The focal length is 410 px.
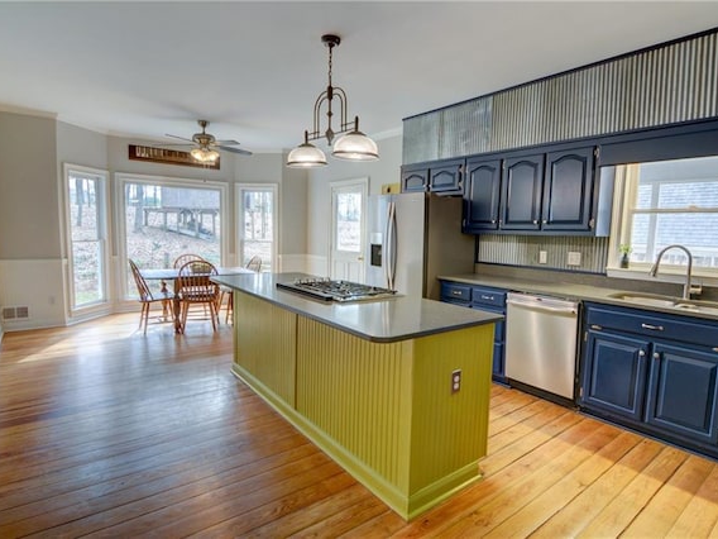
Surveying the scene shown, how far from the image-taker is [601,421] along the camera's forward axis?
2906mm

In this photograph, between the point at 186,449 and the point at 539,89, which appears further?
the point at 539,89

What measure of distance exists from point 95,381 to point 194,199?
3.83 meters

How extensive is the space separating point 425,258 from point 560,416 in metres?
1.74

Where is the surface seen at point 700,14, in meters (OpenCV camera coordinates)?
(2.01, -1.50, 2.34)

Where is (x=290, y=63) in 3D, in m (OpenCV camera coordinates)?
(-0.54, -1.63, 3.26)

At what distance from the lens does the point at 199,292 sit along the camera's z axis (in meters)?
5.10

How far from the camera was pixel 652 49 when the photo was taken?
2749 mm

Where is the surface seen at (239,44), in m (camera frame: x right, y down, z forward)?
(-0.85, -1.60, 2.94)

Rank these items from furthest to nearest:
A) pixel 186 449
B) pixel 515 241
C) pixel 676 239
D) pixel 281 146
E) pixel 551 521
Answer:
pixel 281 146 → pixel 515 241 → pixel 676 239 → pixel 186 449 → pixel 551 521

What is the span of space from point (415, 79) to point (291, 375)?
2.64 metres

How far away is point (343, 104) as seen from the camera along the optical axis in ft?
12.6

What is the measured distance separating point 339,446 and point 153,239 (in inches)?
208

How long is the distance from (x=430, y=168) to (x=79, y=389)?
3866 mm

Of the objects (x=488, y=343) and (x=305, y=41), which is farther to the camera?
(x=305, y=41)

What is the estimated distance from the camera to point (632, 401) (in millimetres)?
2707

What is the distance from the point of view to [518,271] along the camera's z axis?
3.97 meters

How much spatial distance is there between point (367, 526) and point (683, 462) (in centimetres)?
199

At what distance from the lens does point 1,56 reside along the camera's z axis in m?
3.31

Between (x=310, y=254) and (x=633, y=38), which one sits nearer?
(x=633, y=38)

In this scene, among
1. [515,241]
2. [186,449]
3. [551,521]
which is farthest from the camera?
[515,241]

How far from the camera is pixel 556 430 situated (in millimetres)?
2772

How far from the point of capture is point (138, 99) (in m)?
4.30
